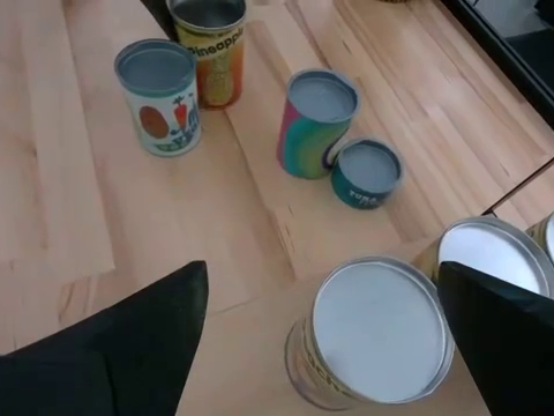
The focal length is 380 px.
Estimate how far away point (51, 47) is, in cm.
41.2
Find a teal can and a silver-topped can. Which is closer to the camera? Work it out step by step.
Teal can: at (367, 169), depth ≈ 36.2 cm
Silver-topped can: at (154, 62), depth ≈ 31.7 cm
Compare the depths: 31.7 < 36.2
Closer: silver-topped can
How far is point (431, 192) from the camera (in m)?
0.395
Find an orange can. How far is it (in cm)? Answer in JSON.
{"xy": [208, 19], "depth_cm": 33.5}
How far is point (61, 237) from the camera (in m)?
0.312
